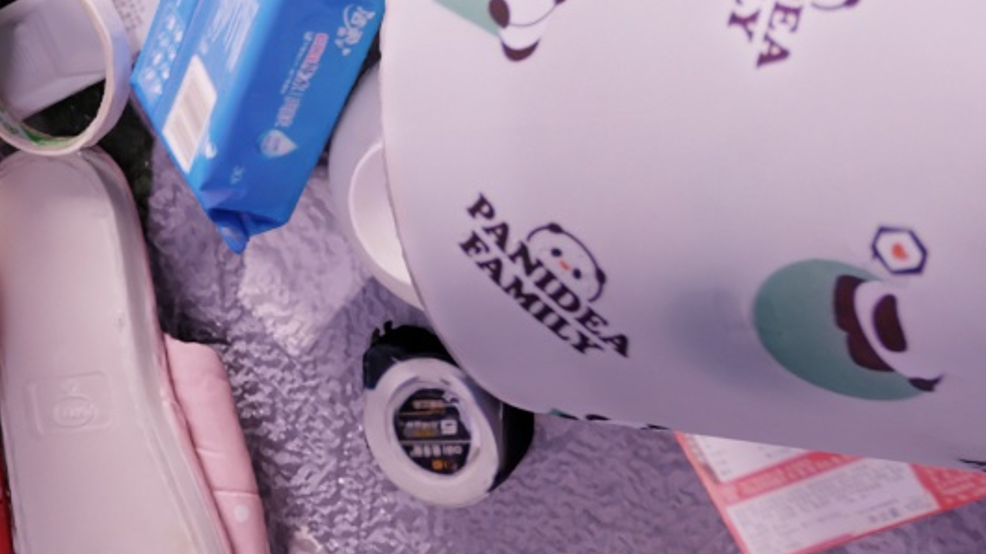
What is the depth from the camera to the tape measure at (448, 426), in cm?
68.0
